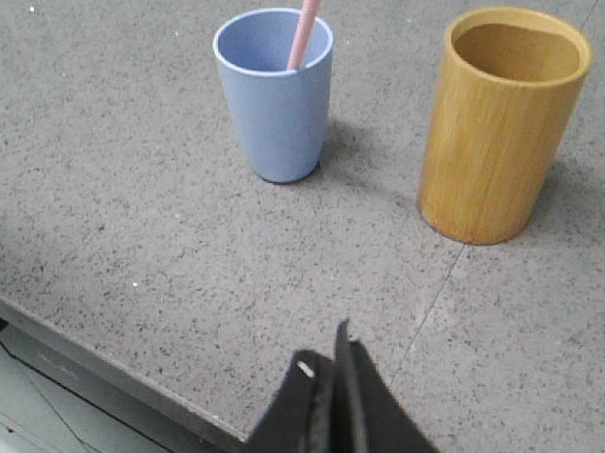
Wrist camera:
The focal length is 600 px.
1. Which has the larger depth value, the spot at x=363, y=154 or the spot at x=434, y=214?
the spot at x=363, y=154
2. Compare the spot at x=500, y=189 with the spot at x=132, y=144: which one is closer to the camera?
the spot at x=500, y=189
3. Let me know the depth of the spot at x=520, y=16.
about 14.1 inches
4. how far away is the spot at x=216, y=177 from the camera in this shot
about 18.1 inches
